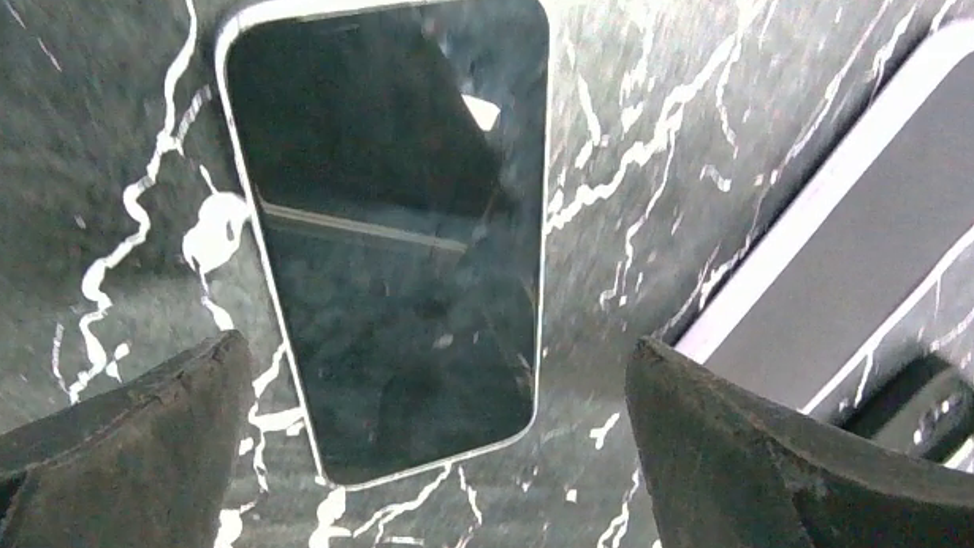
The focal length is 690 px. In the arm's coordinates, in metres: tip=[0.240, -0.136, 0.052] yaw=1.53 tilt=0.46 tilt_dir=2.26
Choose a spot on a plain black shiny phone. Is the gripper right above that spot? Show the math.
Plain black shiny phone: at (398, 220)
Where the gripper would land: (386, 260)
Error right in the picture ~ 0.004 m
Error up in the picture ~ 0.012 m
Picture right, in the arm's axes = (cos(yaw), sin(yaw)) = (cos(1.53), sin(1.53)) = (0.041, 0.999)
Picture up, in the arm's axes = (-sin(yaw), cos(yaw)) = (-0.999, 0.041)
Move = error right * picture right + error up * picture up = 0.004 * (0.041, 0.999) + 0.012 * (-0.999, 0.041) = (-0.012, 0.004) m
New position = tip + move = (0.240, -0.136) + (-0.012, 0.004) = (0.228, -0.132) m
Distance to move = sqrt((-0.012)**2 + 0.004**2) = 0.013 m
Lined up (within 0.02 m)? 0.013 < 0.02, so yes
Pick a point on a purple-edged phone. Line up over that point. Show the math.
Purple-edged phone: at (882, 220)
Where the gripper would land: (386, 260)
Error right in the picture ~ 0.161 m
Error up in the picture ~ -0.009 m, after correcting for the viewing angle (in raw pixels, the point is above the landing spot)
Picture right, in the arm's axes = (cos(yaw), sin(yaw)) = (cos(1.53), sin(1.53)) = (0.041, 0.999)
Picture up, in the arm's axes = (-sin(yaw), cos(yaw)) = (-0.999, 0.041)
Move = error right * picture right + error up * picture up = 0.161 * (0.041, 0.999) + (-0.009) * (-0.999, 0.041) = (0.016, 0.160) m
New position = tip + move = (0.240, -0.136) + (0.016, 0.160) = (0.256, 0.024) m
Distance to move = sqrt(0.016**2 + 0.160**2) = 0.161 m
Already lined up (within 0.02 m)? 0.161 >= 0.02, so no
